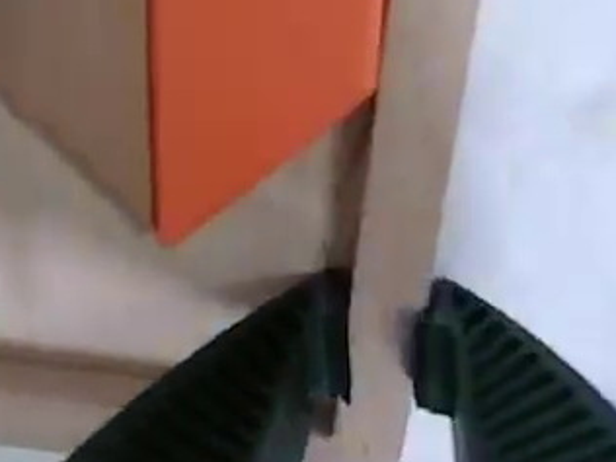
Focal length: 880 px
depth of the point at (248, 153) ... 10.1 centimeters
the point at (474, 227) depth ... 11.2 centimeters
the point at (474, 227) / the point at (227, 305) distance ... 3.7 centimeters
range offset the point at (227, 305) behind the point at (535, 41) ... 2.7 centimeters
the point at (385, 77) depth (from camera) ... 9.8 centimeters
the point at (94, 252) depth value ... 12.2 centimeters
distance from the point at (94, 252) to the point at (248, 153) ... 3.2 centimeters
the point at (38, 447) depth (from camera) ... 13.1 centimeters
